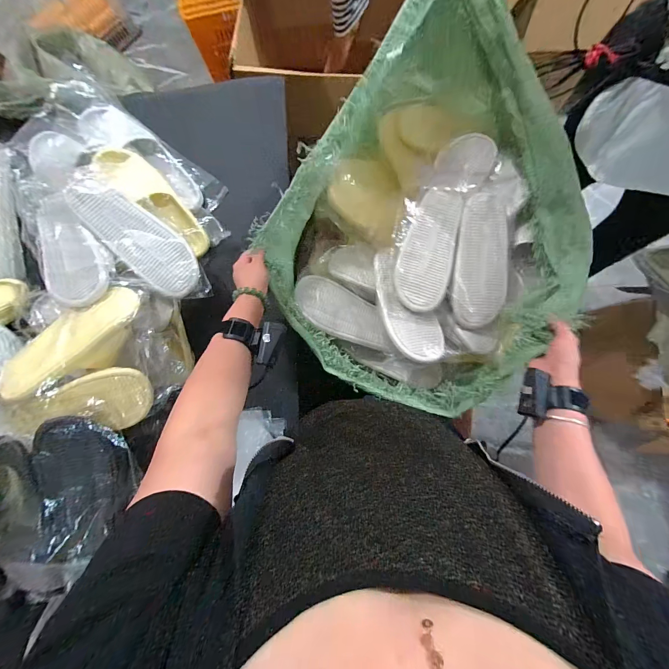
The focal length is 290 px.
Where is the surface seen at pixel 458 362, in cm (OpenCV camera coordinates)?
(27.4, 6.2, 64.9)

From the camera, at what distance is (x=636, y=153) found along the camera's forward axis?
596 millimetres

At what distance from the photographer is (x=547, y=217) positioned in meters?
0.568

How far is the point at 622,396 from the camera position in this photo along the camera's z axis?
4.289 ft

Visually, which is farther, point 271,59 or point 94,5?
point 94,5

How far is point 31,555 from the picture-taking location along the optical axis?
474mm

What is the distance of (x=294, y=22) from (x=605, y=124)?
1125 millimetres

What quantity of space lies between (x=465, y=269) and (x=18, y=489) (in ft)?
2.841

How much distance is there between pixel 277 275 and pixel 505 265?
0.459 metres

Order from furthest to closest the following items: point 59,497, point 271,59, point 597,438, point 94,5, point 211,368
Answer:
point 94,5
point 597,438
point 271,59
point 59,497
point 211,368

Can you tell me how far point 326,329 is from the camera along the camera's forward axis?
62.3 cm

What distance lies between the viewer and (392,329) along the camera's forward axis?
1.903 ft

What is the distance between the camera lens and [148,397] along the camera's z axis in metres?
0.502

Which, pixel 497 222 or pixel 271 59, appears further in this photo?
pixel 271 59

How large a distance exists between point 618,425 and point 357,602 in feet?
5.776

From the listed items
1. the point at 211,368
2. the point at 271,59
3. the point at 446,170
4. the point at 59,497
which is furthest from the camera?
the point at 271,59

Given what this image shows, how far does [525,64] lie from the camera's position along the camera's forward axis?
490 millimetres

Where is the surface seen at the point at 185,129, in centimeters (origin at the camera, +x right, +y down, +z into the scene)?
(-37.3, -51.4, 73.3)

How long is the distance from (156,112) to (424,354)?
818 millimetres

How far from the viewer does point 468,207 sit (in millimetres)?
583

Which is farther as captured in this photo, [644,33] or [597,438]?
[597,438]

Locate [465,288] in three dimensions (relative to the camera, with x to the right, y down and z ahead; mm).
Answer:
(257, -91, 576)

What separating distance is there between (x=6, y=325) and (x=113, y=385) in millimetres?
332
